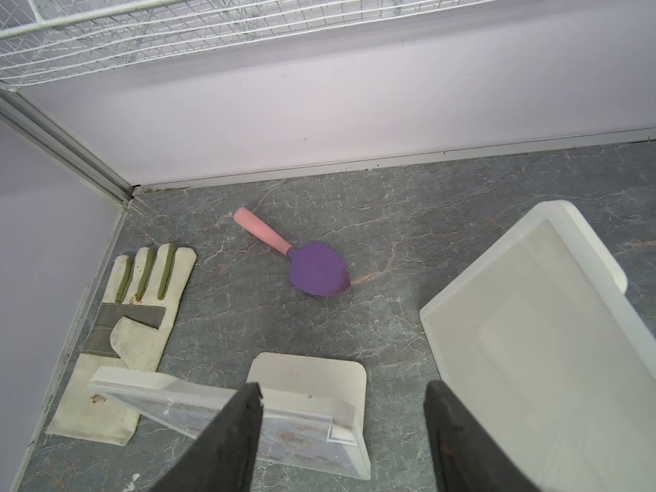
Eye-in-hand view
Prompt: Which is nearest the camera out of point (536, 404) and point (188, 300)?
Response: The nearer one is point (536, 404).

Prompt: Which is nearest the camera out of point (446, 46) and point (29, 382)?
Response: The nearer one is point (446, 46).

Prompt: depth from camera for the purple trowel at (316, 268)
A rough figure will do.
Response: Roughly 40 cm from the viewpoint.

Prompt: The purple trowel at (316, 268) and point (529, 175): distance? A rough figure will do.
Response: I'd say 35 cm.

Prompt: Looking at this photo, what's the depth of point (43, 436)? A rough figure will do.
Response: Depth: 39 cm.

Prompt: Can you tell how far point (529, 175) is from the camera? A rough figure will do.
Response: Roughly 41 cm.

